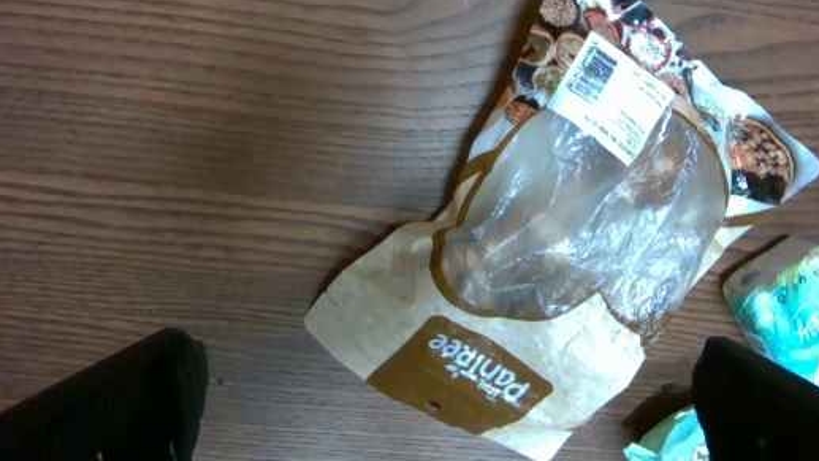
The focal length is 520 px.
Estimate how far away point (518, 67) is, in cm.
22.9
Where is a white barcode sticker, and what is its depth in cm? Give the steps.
Location: (610, 97)
Edge pixels: (569, 67), (652, 128)
Size in pixels = √((652 − 569)² + (128 − 67)²) = 103 px
Actual size ≈ 4.6 cm
Distance from the camera = focal length × actual size / size in pixels = 520 × 4.6 / 103 = 23.2 cm
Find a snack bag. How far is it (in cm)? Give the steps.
Location: (495, 316)
Edge pixels: (402, 401), (700, 62)
Size in pixels = √((700 − 402)² + (401 − 62)²) = 451 px
Actual size ≈ 21.3 cm
Distance from the camera = focal length × actual size / size in pixels = 520 × 21.3 / 451 = 24.6 cm
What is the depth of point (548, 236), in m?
0.220
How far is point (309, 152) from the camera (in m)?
0.256
